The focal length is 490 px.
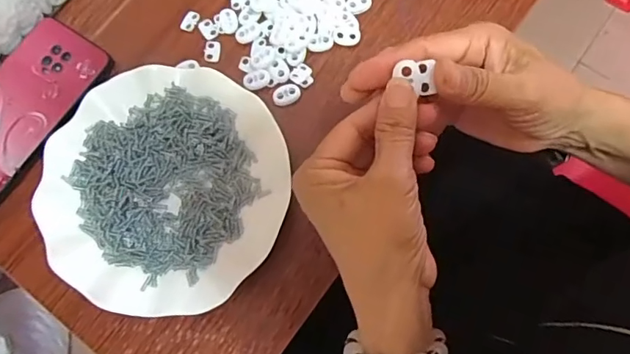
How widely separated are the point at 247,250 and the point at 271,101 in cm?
12.3

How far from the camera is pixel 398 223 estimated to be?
9.44 inches

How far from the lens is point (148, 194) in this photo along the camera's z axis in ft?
1.229

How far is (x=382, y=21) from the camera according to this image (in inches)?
16.36

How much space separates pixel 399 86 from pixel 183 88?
0.196 meters

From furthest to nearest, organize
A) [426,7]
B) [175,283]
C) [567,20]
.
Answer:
1. [567,20]
2. [426,7]
3. [175,283]

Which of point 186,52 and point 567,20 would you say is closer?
point 186,52

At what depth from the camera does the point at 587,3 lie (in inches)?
42.19

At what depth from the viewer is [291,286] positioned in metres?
0.361

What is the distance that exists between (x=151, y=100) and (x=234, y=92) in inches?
2.67

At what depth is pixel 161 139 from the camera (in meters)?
0.384

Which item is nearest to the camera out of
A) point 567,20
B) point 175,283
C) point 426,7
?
point 175,283

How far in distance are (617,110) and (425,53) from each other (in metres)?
0.132

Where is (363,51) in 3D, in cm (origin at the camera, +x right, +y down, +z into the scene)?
(4.0, -10.4, 40.8)

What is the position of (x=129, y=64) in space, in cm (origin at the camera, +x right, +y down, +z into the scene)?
(-15.9, -9.6, 42.2)

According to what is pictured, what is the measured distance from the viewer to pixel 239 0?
0.425 meters

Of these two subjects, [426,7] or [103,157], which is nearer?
[103,157]

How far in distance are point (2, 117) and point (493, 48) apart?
37.3 cm

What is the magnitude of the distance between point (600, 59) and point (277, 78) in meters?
0.805

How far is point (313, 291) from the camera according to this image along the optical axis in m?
0.364

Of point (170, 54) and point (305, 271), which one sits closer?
point (305, 271)

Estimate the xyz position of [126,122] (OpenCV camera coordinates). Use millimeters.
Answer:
(-149, -43, 389)

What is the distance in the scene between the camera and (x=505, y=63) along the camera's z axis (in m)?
0.283
